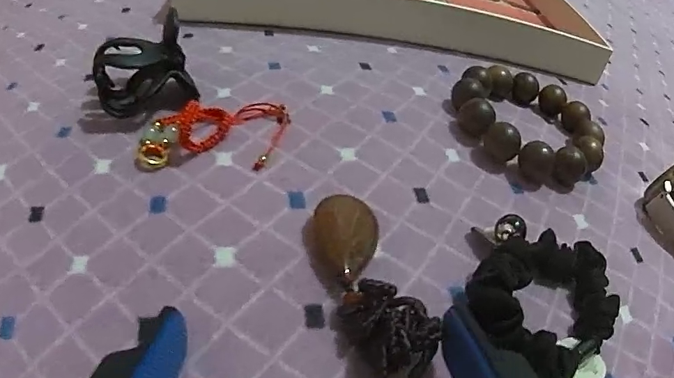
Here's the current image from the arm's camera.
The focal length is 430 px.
Question: how wide the brown stone pendant is? Tell me briefly.
Answer: Width-wise, the brown stone pendant comes in at 2.7 centimetres.

Question: distance from camera to the brown stone pendant? Answer in a sentence.
Answer: By my estimate, the brown stone pendant is 14.8 centimetres from the camera.

